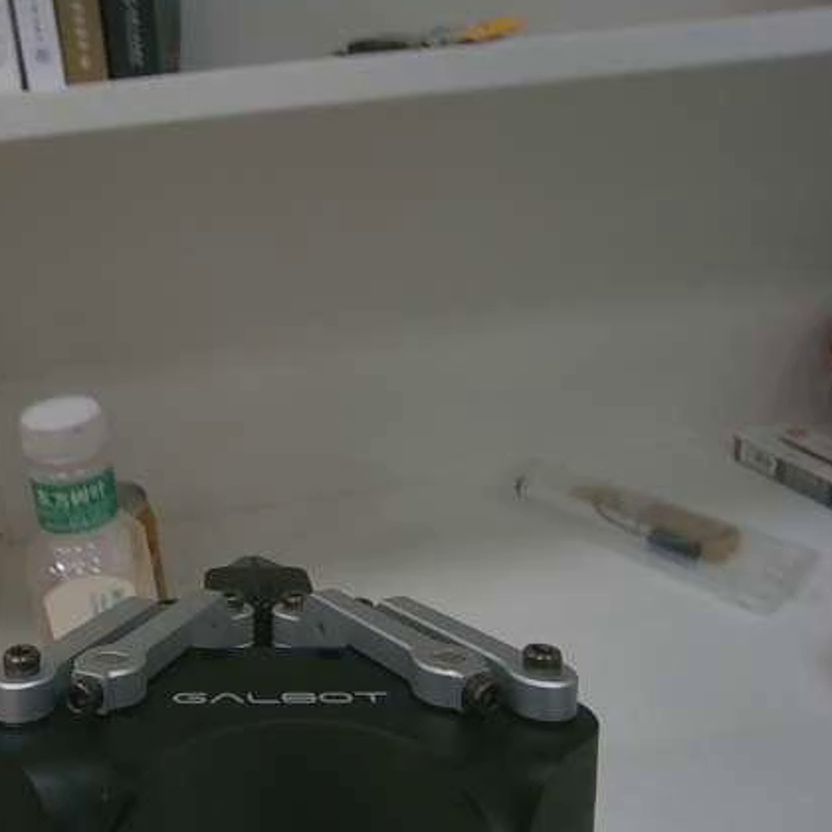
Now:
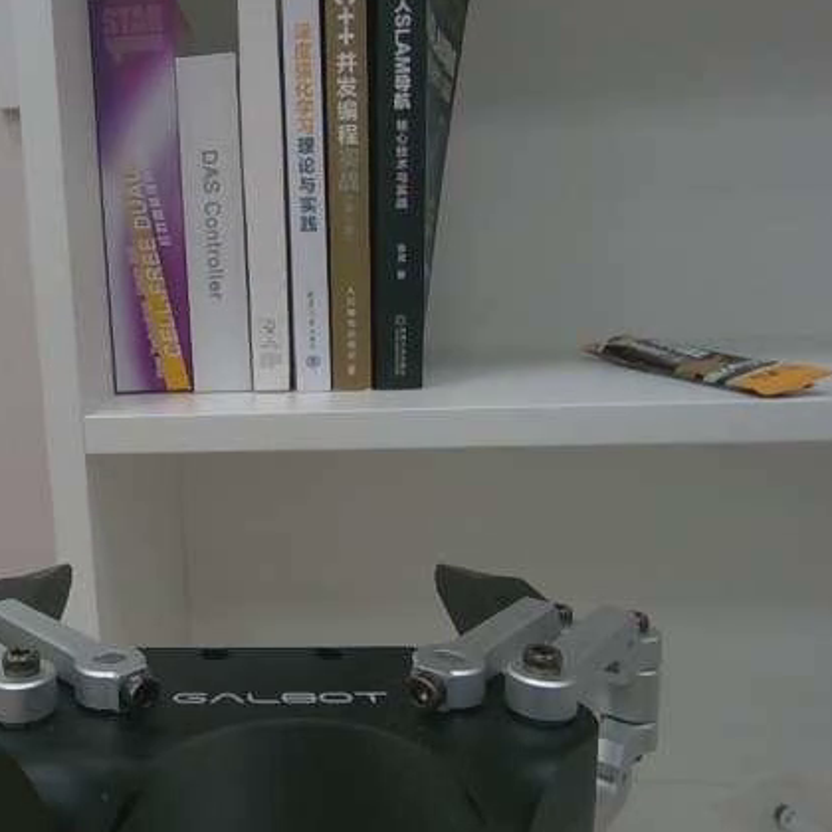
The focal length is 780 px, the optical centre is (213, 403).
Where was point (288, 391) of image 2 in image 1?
[20, 91]
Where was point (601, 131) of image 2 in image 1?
out of view
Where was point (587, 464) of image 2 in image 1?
[350, 193]
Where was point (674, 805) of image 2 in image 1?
[441, 496]
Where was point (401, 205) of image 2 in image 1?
out of view
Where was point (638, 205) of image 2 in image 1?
out of view
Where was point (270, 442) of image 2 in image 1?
out of view
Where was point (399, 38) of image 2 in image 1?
out of view
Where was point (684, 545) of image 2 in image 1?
[440, 264]
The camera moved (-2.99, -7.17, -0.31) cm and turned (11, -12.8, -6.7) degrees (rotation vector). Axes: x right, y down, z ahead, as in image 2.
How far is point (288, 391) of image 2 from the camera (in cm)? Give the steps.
In image 1: (20, 91)
Lens distortion: small
Corrected for the turn = (20, 91) rotated by (-11, 12.8, 6.7) degrees = (230, 251)
Disparity in y = 251 − 391 = -140 px
Pixels from centre = 251 − 403 = -152 px
Depth = (focal length × move down − pixels from centre × move ahead) ÷ disparity = (780 × (-7.17) − (-152) × (-0.31)) ÷ (-140) = (-5592.6 − 47.12) ÷ (-140) = -5639.72 ÷ (-140) = 40.3 cm
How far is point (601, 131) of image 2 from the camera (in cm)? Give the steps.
In image 1: out of view, so can't triangulate
Depth ≈ 52.9 cm
